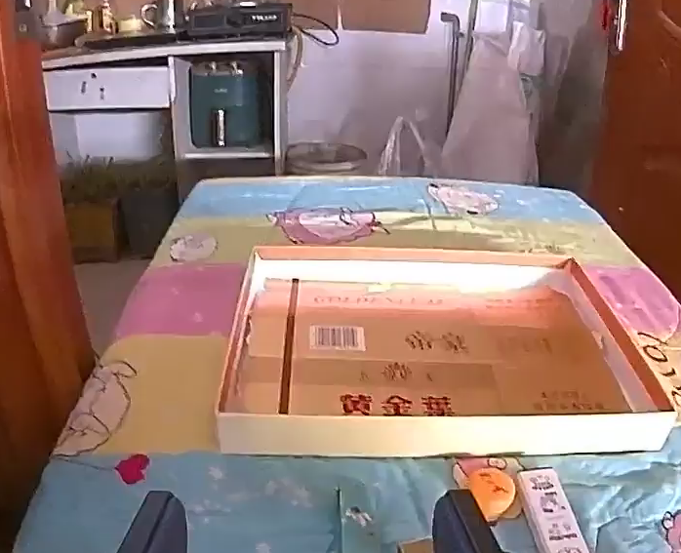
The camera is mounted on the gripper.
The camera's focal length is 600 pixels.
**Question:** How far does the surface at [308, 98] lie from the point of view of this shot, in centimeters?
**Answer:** 219.0 cm

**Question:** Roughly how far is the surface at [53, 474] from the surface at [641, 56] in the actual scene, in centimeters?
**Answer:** 115.2 cm

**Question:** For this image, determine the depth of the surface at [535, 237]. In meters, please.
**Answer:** 0.669 m

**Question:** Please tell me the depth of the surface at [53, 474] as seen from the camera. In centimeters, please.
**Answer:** 31.9 cm

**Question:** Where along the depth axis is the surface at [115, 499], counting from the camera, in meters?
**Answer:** 0.308 m

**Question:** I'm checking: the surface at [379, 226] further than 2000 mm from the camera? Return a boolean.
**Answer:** false

